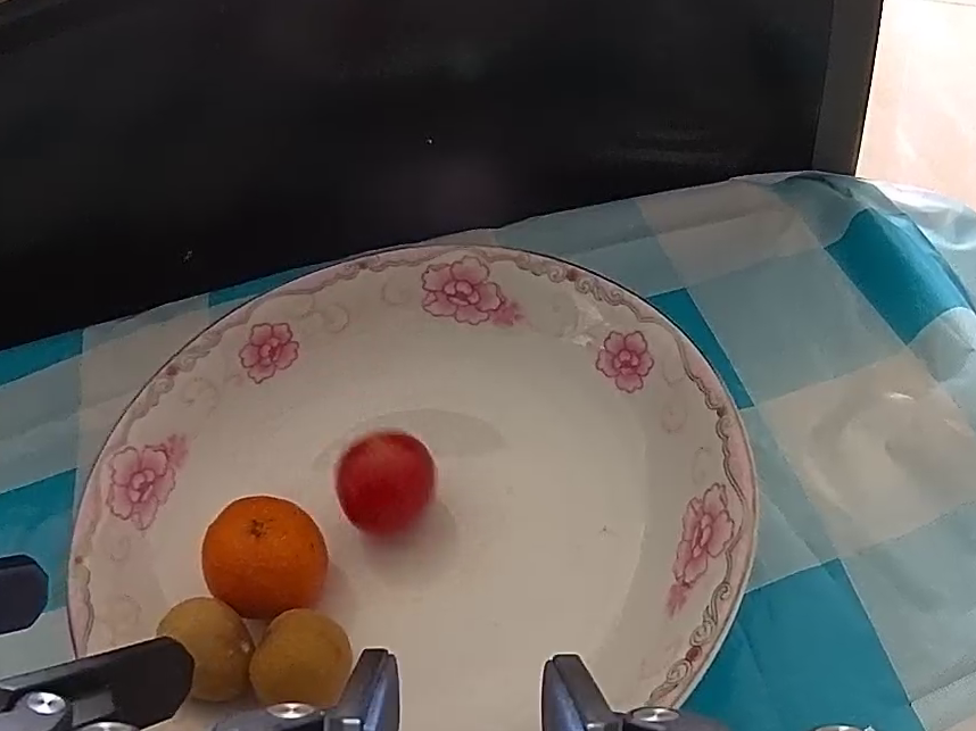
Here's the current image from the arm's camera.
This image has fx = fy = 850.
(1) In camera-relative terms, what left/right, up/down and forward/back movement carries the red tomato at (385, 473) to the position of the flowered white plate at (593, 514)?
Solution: right: 5.6 cm; down: 1.1 cm; forward: 0.3 cm
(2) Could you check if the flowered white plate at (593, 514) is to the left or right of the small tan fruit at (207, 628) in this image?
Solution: right
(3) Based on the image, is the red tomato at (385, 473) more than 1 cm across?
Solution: yes
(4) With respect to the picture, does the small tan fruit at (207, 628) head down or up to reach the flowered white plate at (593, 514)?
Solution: up
